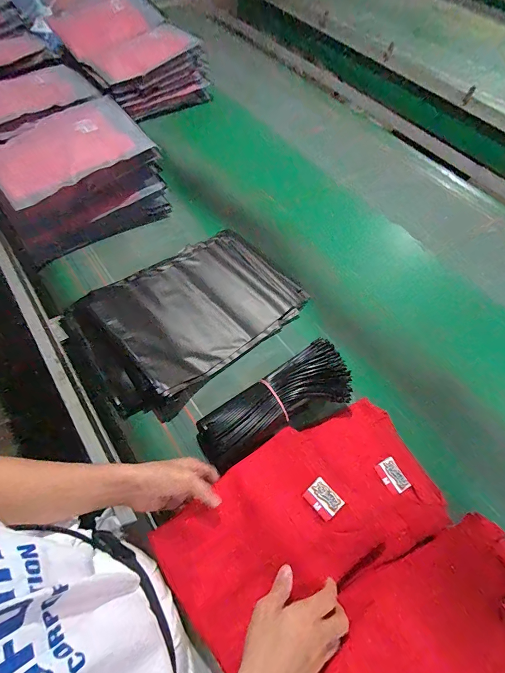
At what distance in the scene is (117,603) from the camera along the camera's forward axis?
33.4 cm

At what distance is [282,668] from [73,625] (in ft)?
0.73

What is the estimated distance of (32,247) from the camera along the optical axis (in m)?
0.73

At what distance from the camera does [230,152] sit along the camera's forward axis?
85.3 centimetres

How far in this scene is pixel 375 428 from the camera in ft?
1.93

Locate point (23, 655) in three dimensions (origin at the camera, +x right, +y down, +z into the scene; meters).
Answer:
(-0.145, 0.203, 0.216)

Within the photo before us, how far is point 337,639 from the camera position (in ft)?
1.28

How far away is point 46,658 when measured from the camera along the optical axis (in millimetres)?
230

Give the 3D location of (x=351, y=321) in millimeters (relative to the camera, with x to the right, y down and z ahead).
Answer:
(260, -40, 894)

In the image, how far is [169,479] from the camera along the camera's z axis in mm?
447

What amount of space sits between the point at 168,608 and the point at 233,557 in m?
0.10

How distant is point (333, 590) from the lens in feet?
1.39

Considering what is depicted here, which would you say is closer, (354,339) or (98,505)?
(98,505)

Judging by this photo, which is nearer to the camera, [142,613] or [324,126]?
[142,613]

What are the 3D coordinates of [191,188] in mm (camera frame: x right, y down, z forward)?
(-159, -386, 887)

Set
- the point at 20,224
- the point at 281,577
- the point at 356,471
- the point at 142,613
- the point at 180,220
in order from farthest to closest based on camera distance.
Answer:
the point at 180,220 > the point at 20,224 > the point at 356,471 > the point at 281,577 > the point at 142,613

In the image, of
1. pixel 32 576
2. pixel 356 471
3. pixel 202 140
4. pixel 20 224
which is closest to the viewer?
pixel 32 576

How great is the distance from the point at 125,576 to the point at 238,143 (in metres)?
0.90

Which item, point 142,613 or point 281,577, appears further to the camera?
point 281,577

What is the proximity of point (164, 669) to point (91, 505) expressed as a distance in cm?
18.7

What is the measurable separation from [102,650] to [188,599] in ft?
0.65

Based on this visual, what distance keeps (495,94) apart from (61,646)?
2187 mm

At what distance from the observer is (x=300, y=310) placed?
76.8 cm
